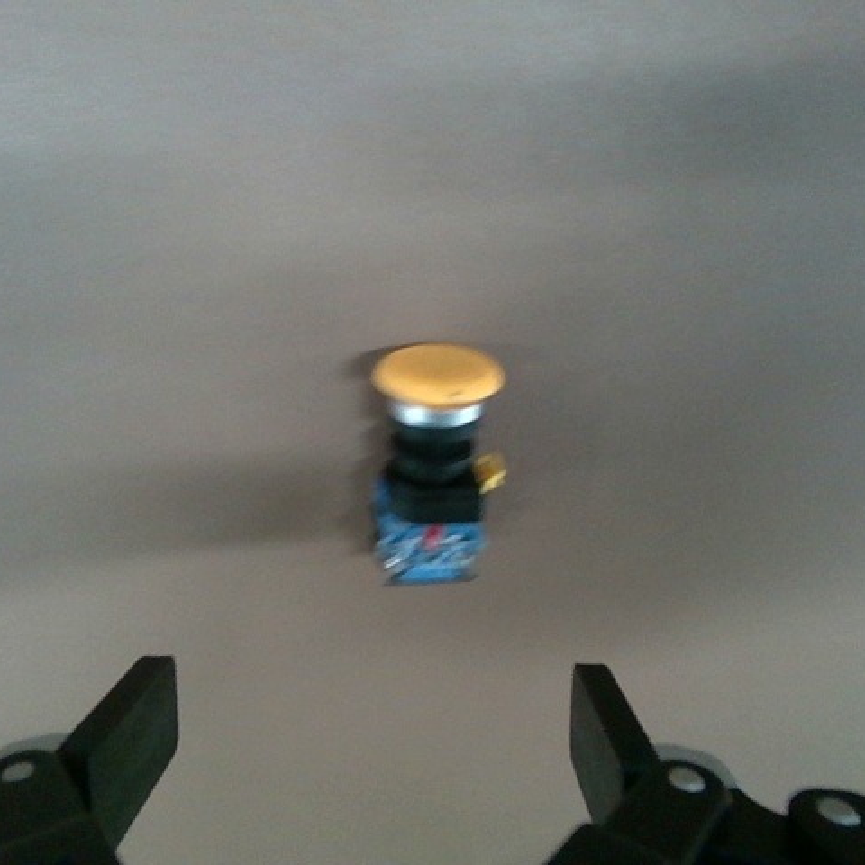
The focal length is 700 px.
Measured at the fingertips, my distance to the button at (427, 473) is 83 millimetres.
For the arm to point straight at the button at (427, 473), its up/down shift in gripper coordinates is 46 millimetres up.
